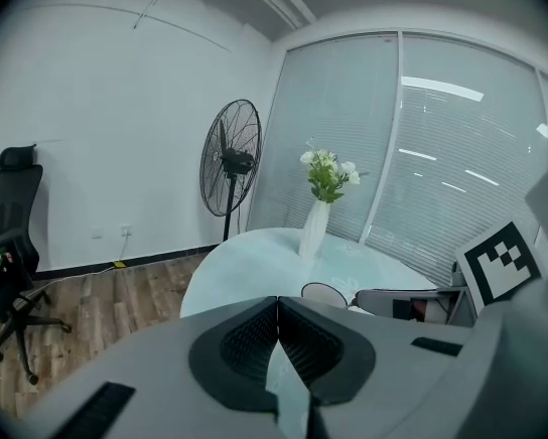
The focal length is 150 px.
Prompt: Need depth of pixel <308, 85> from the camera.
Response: approx. 40.6in

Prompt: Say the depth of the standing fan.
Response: approx. 36.6in

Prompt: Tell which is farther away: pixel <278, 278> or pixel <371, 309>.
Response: pixel <278, 278>

